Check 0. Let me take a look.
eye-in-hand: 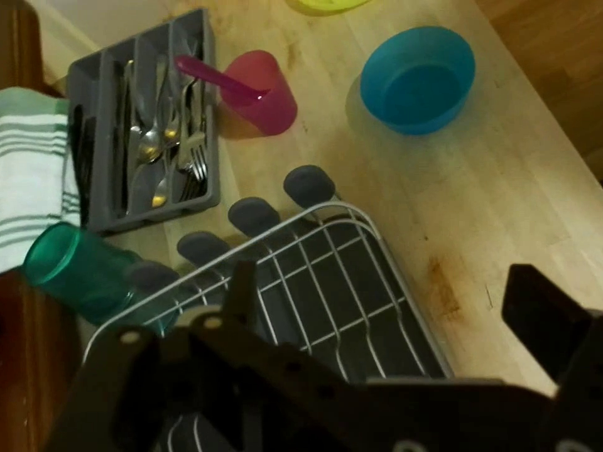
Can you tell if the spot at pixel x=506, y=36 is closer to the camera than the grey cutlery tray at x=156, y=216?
No.
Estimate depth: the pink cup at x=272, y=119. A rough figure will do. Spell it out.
Five hundred sixty millimetres.
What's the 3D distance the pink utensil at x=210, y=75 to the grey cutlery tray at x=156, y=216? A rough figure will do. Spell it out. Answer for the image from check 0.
One hundred eighty-six millimetres.
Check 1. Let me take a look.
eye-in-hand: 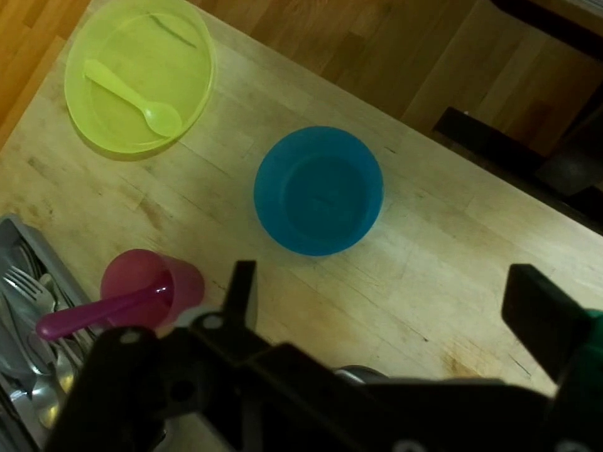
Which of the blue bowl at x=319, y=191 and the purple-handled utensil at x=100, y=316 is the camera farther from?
The blue bowl.
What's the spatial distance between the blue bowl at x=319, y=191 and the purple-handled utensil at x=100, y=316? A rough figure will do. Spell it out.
Two hundred thirty-five millimetres.
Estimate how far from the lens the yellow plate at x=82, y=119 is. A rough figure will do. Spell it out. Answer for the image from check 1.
Five hundred twenty-seven millimetres.
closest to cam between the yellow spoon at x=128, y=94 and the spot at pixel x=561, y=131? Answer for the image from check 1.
The yellow spoon at x=128, y=94.
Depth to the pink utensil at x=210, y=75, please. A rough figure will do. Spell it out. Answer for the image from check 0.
Five hundred twenty-seven millimetres.
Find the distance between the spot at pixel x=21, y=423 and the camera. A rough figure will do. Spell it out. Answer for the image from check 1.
Four hundred ninety-eight millimetres.
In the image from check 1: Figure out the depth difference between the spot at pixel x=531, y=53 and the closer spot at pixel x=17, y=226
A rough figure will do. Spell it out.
Eight hundred three millimetres.
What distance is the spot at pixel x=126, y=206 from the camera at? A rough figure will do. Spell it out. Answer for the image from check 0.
Six hundred twenty-eight millimetres.
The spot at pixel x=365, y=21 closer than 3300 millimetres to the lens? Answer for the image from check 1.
Yes.
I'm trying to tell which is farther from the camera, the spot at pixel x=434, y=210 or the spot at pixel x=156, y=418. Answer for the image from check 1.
The spot at pixel x=434, y=210.
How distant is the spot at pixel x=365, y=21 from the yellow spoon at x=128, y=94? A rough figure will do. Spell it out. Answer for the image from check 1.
One thousand one hundred one millimetres.
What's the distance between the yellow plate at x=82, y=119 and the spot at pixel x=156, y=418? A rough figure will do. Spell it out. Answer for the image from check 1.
Five hundred millimetres.
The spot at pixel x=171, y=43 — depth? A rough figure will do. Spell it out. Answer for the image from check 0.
Six hundred fifty-eight millimetres.
